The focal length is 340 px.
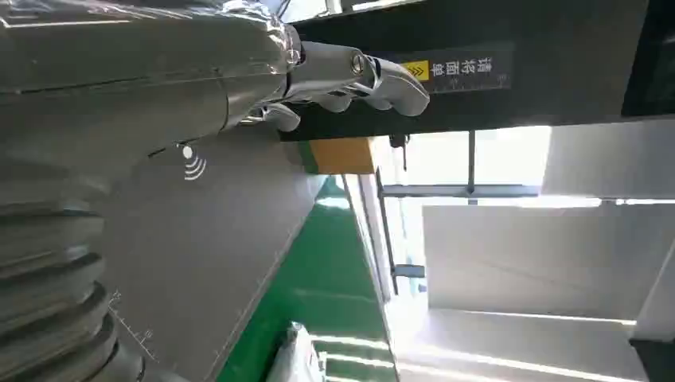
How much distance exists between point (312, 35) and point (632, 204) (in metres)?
3.563

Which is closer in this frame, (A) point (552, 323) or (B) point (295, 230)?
(B) point (295, 230)

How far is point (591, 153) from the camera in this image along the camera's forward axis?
272.9cm

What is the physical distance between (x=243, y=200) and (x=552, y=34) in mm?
389

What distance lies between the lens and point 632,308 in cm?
339.0

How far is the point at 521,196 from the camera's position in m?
3.155

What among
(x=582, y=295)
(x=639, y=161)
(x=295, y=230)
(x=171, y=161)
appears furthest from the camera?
(x=582, y=295)

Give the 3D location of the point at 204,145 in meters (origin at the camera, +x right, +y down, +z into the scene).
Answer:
(-0.147, -0.051, 0.362)

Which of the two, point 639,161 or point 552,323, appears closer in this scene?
point 639,161

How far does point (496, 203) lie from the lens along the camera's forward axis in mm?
3248

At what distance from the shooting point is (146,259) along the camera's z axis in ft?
0.933

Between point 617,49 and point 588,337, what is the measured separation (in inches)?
166.93

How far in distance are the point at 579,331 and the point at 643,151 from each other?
2.033 metres

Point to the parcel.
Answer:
(293, 357)

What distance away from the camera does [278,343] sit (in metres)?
0.502

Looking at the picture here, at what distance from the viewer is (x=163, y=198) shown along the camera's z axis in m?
0.306

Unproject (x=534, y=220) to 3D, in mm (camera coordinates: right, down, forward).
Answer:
(1814, 265, 3216)

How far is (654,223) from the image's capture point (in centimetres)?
293.3
